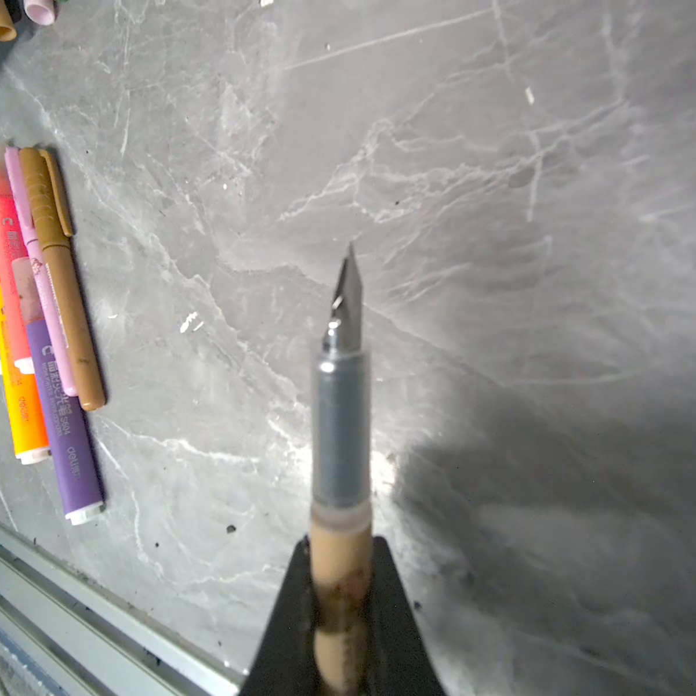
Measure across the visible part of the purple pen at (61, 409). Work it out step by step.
Physical size ≈ 13.2 cm
Edge pixels: (28, 258), (86, 521)
Size in the image = sqrt((86 - 28)^2 + (521 - 258)^2) = 269 px
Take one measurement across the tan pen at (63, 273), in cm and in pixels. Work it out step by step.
Physical size ≈ 13.4 cm
Edge pixels: (34, 149), (96, 408)
Size in the image = sqrt((96 - 34)^2 + (408 - 149)^2) = 266 px
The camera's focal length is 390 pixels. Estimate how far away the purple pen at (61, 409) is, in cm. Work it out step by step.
Depth = focal length * physical size / size in the image = 390 * 13.2 / 269 = 19.1 cm
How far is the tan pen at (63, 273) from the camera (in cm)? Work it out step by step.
Depth = focal length * physical size / size in the image = 390 * 13.4 / 266 = 19.6 cm
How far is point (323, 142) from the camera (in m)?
0.126
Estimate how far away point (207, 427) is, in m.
0.154
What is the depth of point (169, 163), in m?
0.165
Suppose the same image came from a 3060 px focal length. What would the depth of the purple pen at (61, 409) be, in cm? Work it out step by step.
Depth = focal length * physical size / size in the image = 3060 * 13.2 / 269 = 150.2 cm
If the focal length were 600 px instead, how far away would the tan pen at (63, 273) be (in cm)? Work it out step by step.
Depth = focal length * physical size / size in the image = 600 * 13.4 / 266 = 30.2 cm
